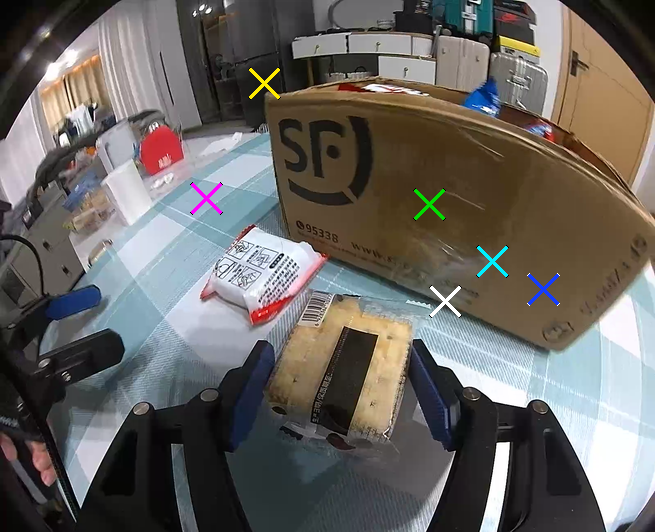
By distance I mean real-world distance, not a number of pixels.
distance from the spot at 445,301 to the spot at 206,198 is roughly 25.4 cm
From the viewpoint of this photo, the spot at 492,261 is 9.2 cm away.
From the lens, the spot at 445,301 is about 12.7 cm away.
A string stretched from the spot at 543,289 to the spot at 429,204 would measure 6.4 cm.
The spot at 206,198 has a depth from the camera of 23.9 cm.
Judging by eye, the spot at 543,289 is 8.3 cm from the camera.
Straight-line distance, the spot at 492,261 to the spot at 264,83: 216.3 cm.
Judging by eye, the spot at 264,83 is 144.2 cm from the camera.
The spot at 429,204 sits 9.1 cm from the camera.
